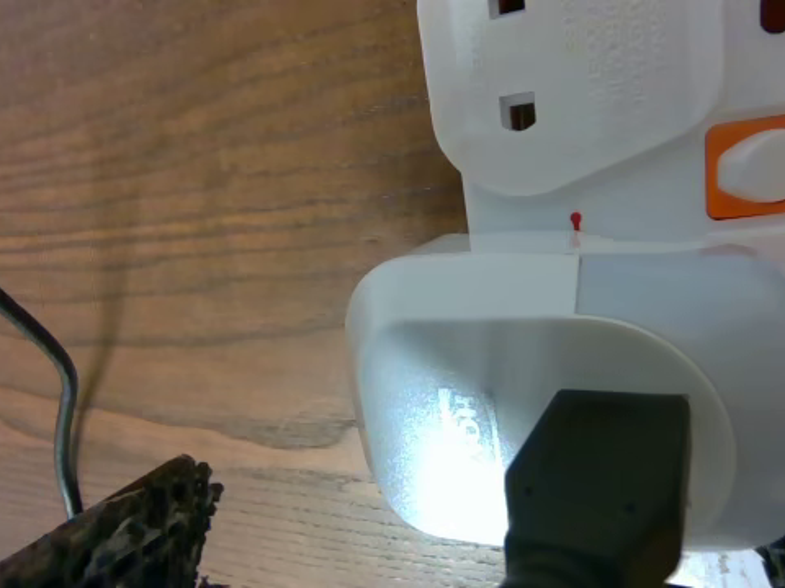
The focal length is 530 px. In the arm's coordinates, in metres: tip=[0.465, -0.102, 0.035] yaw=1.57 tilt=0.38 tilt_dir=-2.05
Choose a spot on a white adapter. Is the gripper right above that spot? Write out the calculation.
White adapter: pixel (643, 120)
Spot straight below the gripper: (450, 485)
Offset right in the image: about 0.027 m
Offset up in the image: about 0.063 m
Image right, in the arm's axes = (cos(yaw), sin(yaw)) = (cos(1.57), sin(1.57)) = (0.001, 1.000)
Image up, in the arm's axes = (-sin(yaw), cos(yaw)) = (-1.000, 0.001)
Move = offset right * image right + offset up * image up = 0.027 * (0.001, 1.000) + 0.063 * (-1.000, 0.001) = (-0.063, 0.027) m
Goal = tip + move = (0.465, -0.102) + (-0.063, 0.027) = (0.402, -0.075) m
Length of the move = sqrt((-0.063)^2 + 0.027^2) = 0.069 m
Lined up (within 0.02 m)? 0.069 >= 0.02, so no
